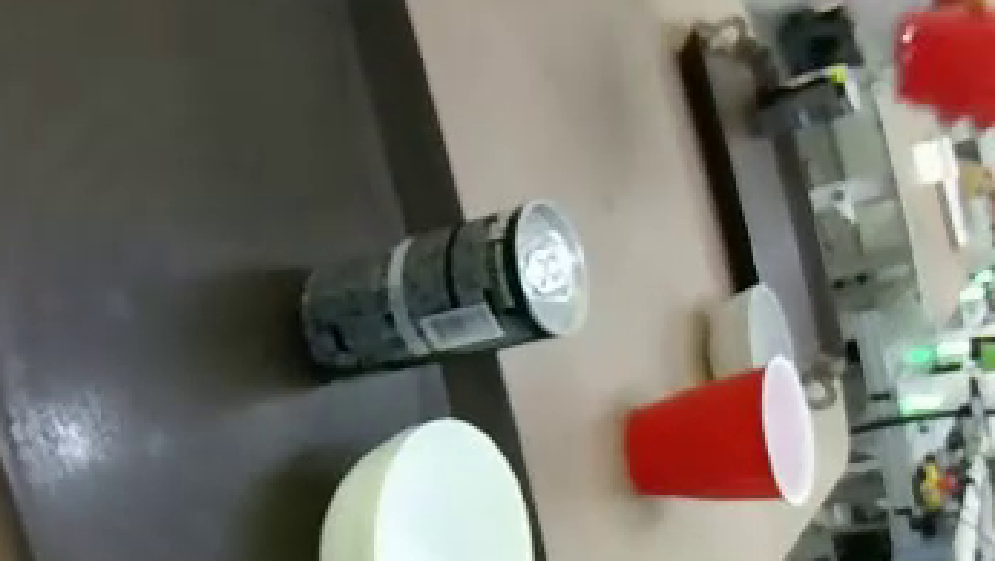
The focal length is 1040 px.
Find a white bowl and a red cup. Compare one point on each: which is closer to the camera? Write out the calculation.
White bowl: pixel (429, 536), depth ~ 40.6 cm
Red cup: pixel (734, 435), depth ~ 63.3 cm
Depths: 40.6 < 63.3
Closer: white bowl
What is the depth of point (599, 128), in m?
0.752
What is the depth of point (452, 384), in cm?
51.9
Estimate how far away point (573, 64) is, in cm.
73.4
